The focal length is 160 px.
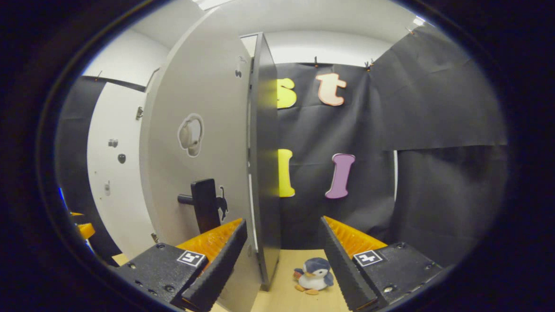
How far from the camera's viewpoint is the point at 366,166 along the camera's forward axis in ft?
2.452

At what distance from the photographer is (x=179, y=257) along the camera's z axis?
0.056 metres

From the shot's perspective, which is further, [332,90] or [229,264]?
[332,90]

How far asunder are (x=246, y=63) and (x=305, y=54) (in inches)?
33.25

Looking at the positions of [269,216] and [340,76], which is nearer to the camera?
[269,216]

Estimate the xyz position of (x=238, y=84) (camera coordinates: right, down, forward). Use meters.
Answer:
(-0.077, -0.160, 0.262)

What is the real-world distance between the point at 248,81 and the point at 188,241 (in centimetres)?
35.2

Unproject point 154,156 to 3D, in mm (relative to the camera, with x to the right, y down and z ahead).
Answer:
(-107, 0, 99)

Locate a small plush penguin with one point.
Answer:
(314, 274)

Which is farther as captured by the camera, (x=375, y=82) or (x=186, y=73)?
(x=375, y=82)

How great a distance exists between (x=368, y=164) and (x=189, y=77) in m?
0.883

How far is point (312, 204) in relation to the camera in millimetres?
809

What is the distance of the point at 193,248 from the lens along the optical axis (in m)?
0.076

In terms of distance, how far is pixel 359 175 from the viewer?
0.757 meters

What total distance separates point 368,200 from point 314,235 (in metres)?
0.415

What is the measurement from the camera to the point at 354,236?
0.301 ft

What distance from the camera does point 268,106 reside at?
17.01 inches

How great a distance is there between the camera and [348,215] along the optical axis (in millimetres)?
773
